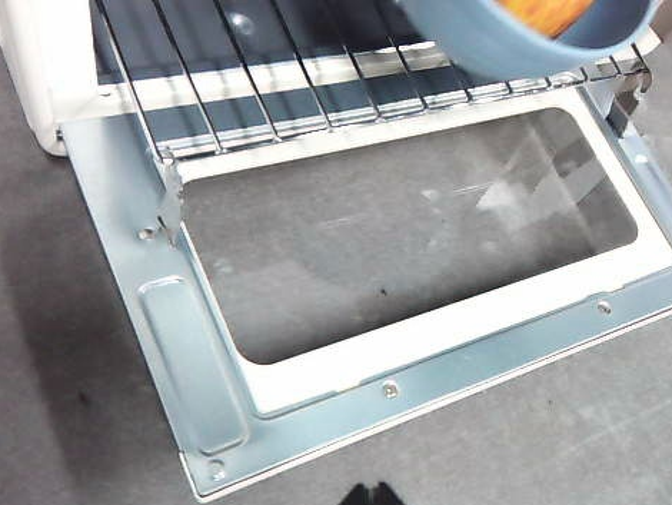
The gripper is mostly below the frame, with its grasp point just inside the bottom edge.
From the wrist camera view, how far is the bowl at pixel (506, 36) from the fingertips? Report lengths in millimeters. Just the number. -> 178
